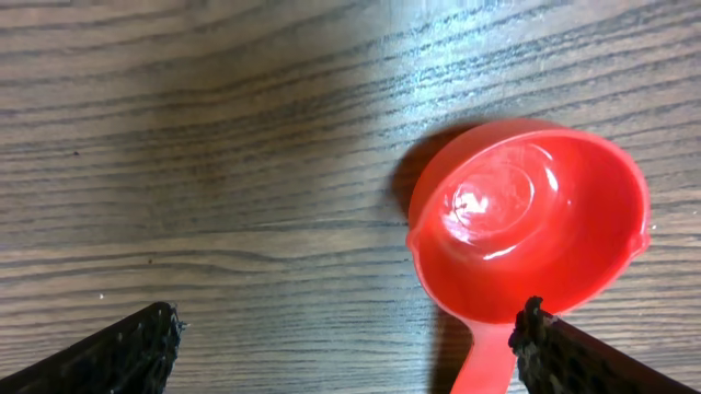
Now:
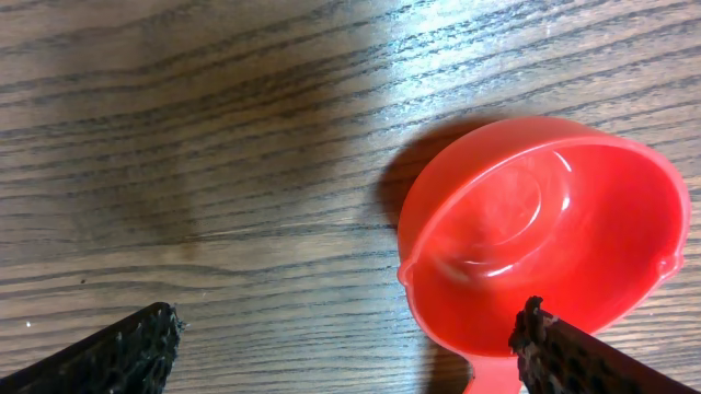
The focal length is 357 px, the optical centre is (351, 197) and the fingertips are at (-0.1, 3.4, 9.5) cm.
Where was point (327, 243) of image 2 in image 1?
[354, 237]
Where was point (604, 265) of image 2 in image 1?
[586, 248]
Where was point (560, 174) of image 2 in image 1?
[546, 168]
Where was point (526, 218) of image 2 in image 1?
[521, 209]
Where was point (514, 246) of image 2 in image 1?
[511, 234]
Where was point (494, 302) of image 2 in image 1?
[494, 281]
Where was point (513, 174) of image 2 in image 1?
[505, 168]
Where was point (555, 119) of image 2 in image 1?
[538, 119]
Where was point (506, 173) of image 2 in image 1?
[503, 169]
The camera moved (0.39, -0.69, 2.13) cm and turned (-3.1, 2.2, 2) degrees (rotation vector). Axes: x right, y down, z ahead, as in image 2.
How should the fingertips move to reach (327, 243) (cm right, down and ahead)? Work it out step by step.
In image 1: (354, 237)
Lens distortion: small
With the camera's turn undone = (354, 237) rotated by (3.1, -2.2, -2) degrees = (341, 218)
Parallax in y = 218 - 243 = -25 px
Pixels from centre = 218 - 197 = 21 px
Depth = (focal length * move down - pixels from centre * move ahead) / parallax = (357 * (-0.69) - 21 * 2.13) / (-25) = (-246.33 - 44.73) / (-25) = -291.06 / (-25) = 11.6 cm
Right of the camera = (x - centre x) * depth / focal length = (327 - 351) * 11.6 / 357 = -0.8 cm
Down from the camera = (y - centre y) * depth / focal length = (243 - 197) * 11.6 / 357 = 1.5 cm
Offset = (right, down, depth) - fingertips = (-0.8, 1.5, 11.6) - (-0.1, 3.4, 9.5) = (-0.7, -1.9, 2.1) cm
Between the fingers? no
